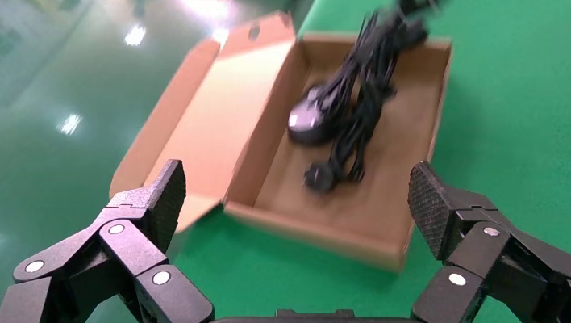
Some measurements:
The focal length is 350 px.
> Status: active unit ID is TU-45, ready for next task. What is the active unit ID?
The active unit ID is TU-45.
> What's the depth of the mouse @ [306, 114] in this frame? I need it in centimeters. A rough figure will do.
40
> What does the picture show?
A robot gripper is over an open cardboard box holding a mouse-like device and a bundled black cable, on a green surface.
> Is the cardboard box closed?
No, the cardboard box is open, with its lid folded back.
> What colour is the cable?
Black
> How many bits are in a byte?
Eight bits
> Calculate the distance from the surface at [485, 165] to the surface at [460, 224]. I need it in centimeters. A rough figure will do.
28
